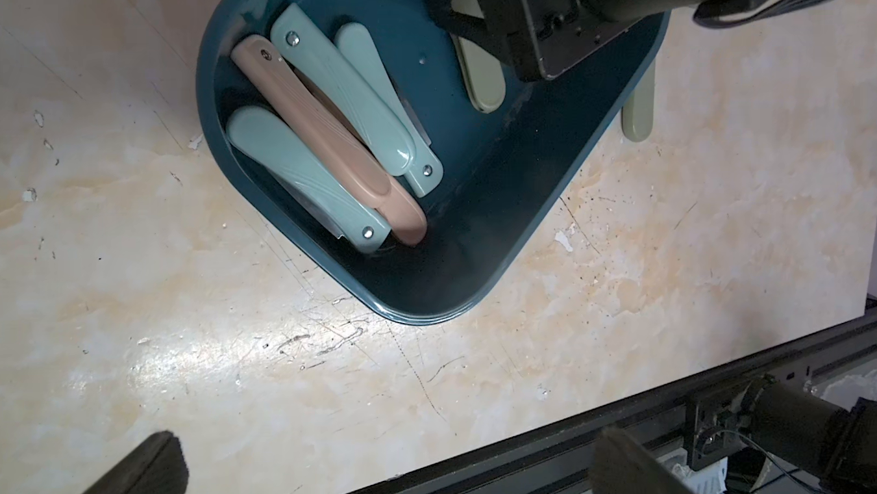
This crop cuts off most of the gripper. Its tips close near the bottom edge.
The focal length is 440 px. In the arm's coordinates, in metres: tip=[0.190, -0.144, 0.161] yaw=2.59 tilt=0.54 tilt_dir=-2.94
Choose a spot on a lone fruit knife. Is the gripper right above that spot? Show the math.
Lone fruit knife: pixel (478, 71)
Spot straight below the gripper: (267, 289)
Error right in the picture ≈ 0.121 m
Error up in the picture ≈ 0.112 m
Picture right, in the arm's axes = (cos(yaw), sin(yaw)) = (cos(2.59), sin(2.59)) = (-0.852, 0.524)
Picture up, in the arm's axes = (-sin(yaw), cos(yaw)) = (-0.524, -0.852)
Move = error right × picture right + error up × picture up = 0.121 × (-0.852, 0.524) + 0.112 × (-0.524, -0.852) = (-0.162, -0.032) m
Target = tip + move = (0.190, -0.144) + (-0.162, -0.032) = (0.028, -0.176) m
Length of the move = √((-0.162)² + (-0.032)²) = 0.165 m
Lined up (within 0.02 m)? 0.165 ≥ 0.02, so no
